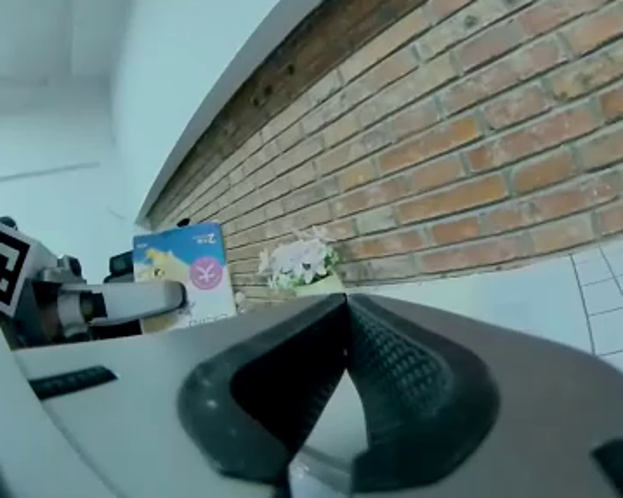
Give me the range from the camera to the bandage box located at (177,268). Give it in cm.
24.8 centimetres

Give me the range from the camera to the surface at (106,269). Give it in cm.
247.0 centimetres

Give me the range from the camera to the surface at (504,101). Give it in cm.
31.9 centimetres

